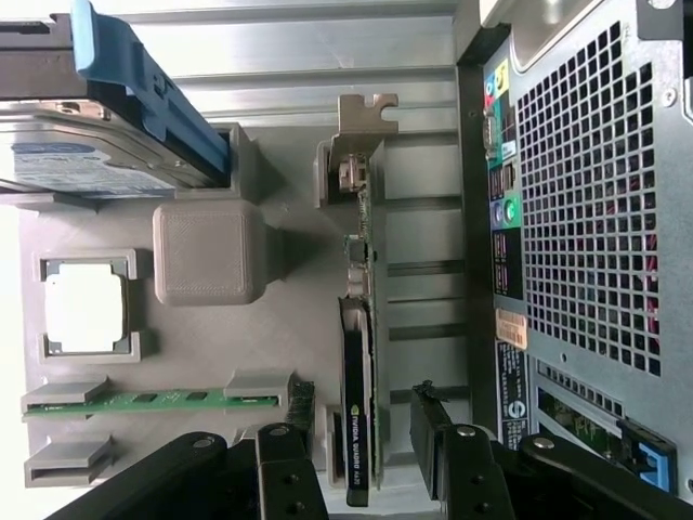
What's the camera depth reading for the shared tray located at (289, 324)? 258 millimetres
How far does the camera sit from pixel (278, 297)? 257 millimetres
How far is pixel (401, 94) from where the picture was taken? 261 millimetres
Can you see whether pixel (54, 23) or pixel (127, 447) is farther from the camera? pixel (127, 447)
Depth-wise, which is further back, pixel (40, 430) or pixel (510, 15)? pixel (40, 430)
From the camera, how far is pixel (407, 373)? 265 millimetres
